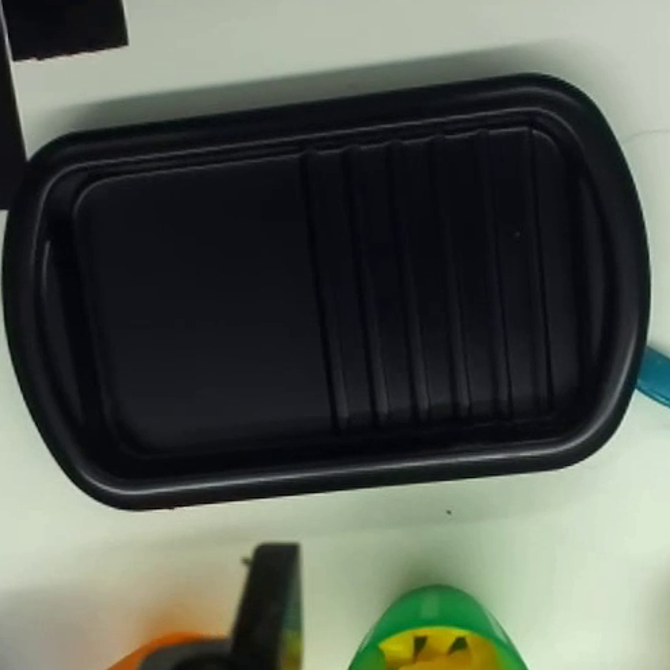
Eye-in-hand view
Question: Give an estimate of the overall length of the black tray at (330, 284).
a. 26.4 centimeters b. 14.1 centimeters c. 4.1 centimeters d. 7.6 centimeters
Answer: a. 26.4 centimeters

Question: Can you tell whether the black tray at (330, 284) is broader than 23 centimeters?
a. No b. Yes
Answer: a. No

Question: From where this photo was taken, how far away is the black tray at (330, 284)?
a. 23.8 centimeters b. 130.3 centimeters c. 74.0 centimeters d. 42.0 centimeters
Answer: d. 42.0 centimeters

